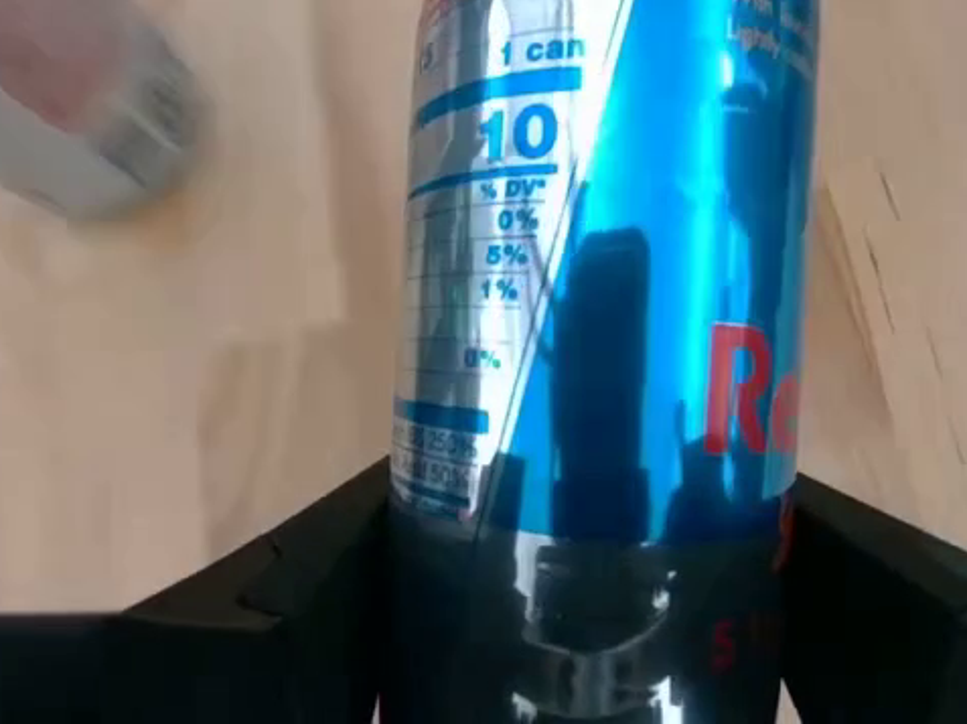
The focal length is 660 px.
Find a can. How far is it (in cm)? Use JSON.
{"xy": [613, 128], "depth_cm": 6.5}
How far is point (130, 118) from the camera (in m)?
0.177
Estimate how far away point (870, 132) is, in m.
0.192
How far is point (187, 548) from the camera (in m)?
0.174
